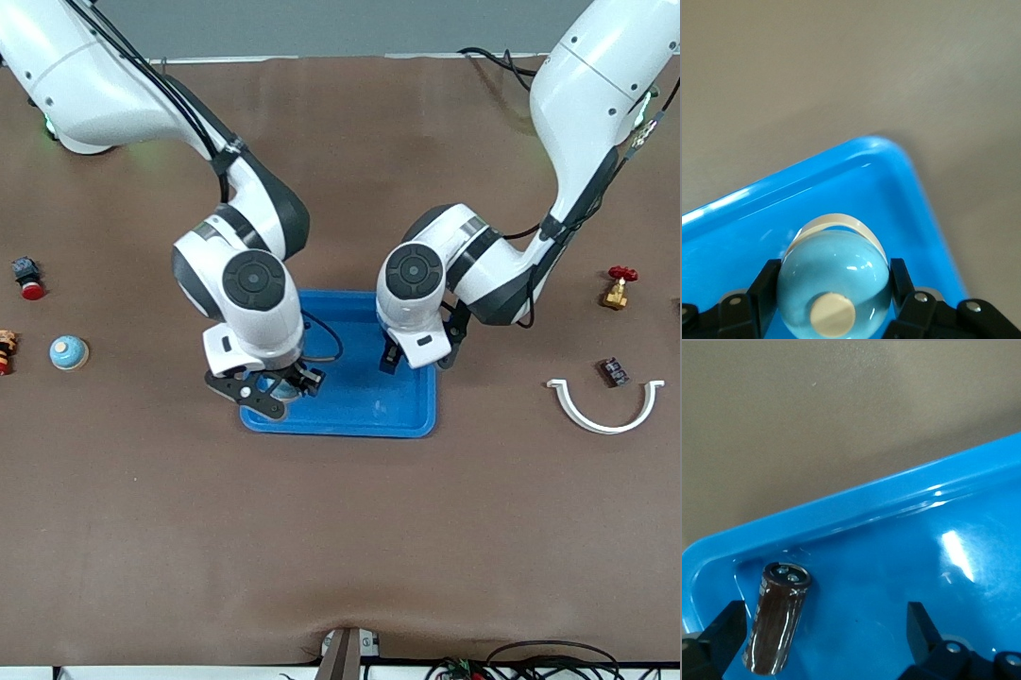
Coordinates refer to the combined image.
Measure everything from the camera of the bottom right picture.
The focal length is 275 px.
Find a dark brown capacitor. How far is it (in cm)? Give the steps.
Position in the image: (776, 616)
Edge pixels: (755, 614), (797, 625)
Span in pixels = sqrt((797 - 755)^2 + (625 - 614)^2) = 43 px
True span: about 2.5 cm
Depth = focal length * true span / span in pixels = 275 * 2.5 / 43 = 16.0 cm
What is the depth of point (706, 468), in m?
0.175
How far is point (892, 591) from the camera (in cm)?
16.8
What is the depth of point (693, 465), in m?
0.176
